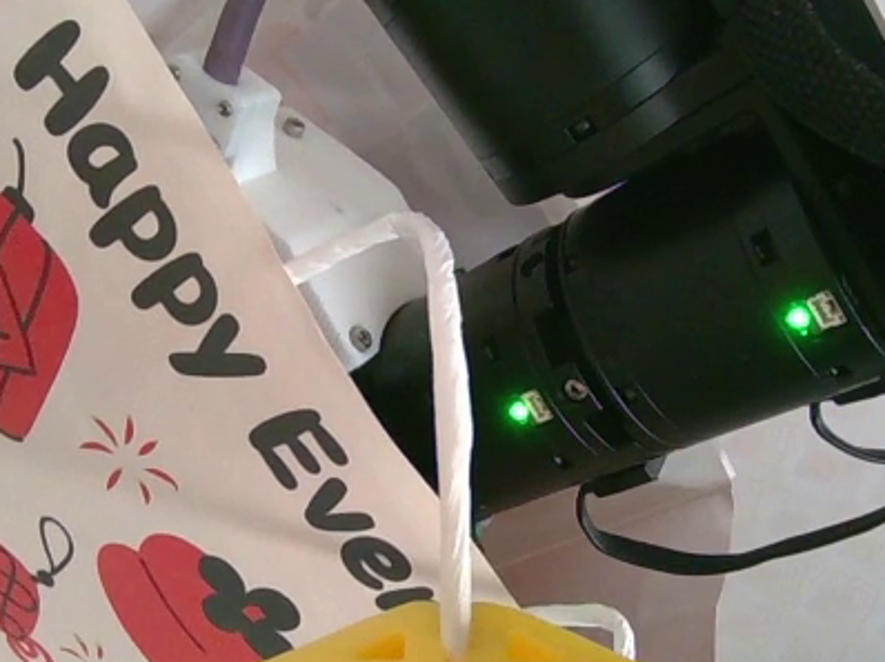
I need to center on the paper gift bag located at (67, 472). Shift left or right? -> left
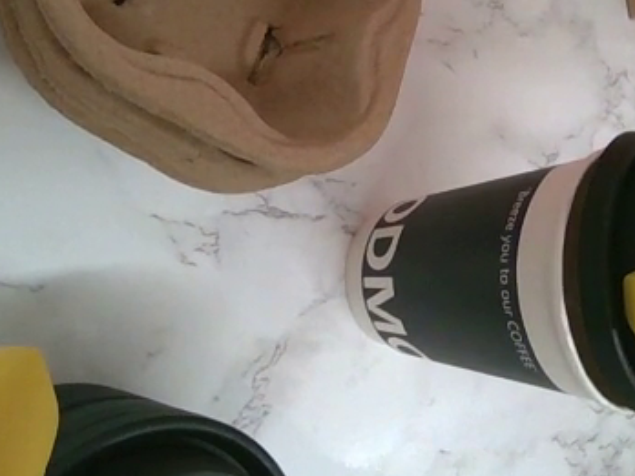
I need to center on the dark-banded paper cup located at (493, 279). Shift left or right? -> right
